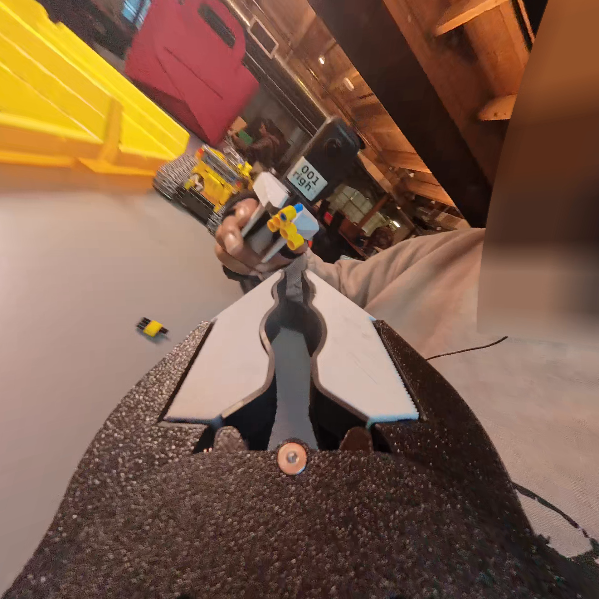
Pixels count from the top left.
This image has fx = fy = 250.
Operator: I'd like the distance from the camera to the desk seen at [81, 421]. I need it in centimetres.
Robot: Looks like 14.2 cm.
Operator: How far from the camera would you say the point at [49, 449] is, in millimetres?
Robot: About 126 mm from the camera.
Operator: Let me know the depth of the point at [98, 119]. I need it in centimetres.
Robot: The point at [98, 119] sits about 30.7 cm away.
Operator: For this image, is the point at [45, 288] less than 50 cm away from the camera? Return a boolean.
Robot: true
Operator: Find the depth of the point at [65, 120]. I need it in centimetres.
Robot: About 30.4 cm.
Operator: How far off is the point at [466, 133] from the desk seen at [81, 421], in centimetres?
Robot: It's about 497.9 cm.
